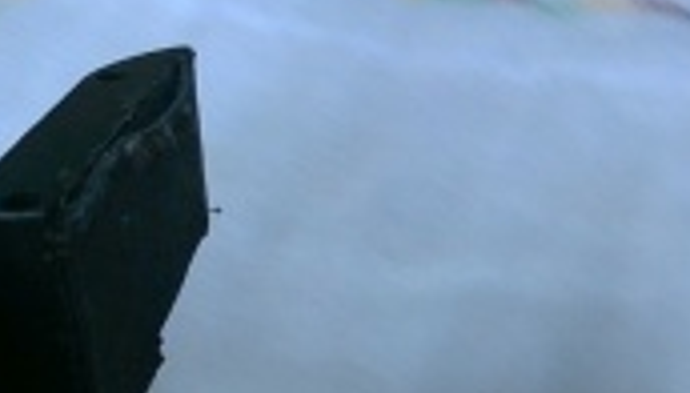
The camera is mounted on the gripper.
How distant is point (423, 194) from point (583, 342)? (in cm) Tell me briefly. -> I get 4.4 cm.
How much distance separates the camera from point (375, 230)? (in cm) Tell me briefly. -> 17.9 cm from the camera.
Checking: how far is point (631, 206) from my camera right now? (in cm) Tell me briefly. -> Around 16.6 cm.
Distance of point (579, 302) from the lens? (in cm) Tell me briefly. -> Its depth is about 16.2 cm.
So how far away from us is point (423, 194) in this picture? (in cm) Tell me briefly. -> 18.1 cm from the camera.
Distance from camera: which is greater, point (583, 342) or point (50, 366)? Tell me briefly. -> point (583, 342)
How far is it from point (631, 206) over to point (375, 230)? (in cm) Tell me briefly. -> Roughly 5.1 cm.
Estimate depth: point (18, 390). (in cm) Tell me briefly. -> 8.0 cm.
